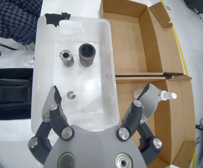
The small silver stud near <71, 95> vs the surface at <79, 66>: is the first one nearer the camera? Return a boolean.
True
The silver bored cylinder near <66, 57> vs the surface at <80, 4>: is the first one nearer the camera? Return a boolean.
True
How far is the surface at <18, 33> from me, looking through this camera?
About 39.2 centimeters.
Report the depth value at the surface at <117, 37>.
About 33.0 centimeters.
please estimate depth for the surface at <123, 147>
About 5.0 centimeters.
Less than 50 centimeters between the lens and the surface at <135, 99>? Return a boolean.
True
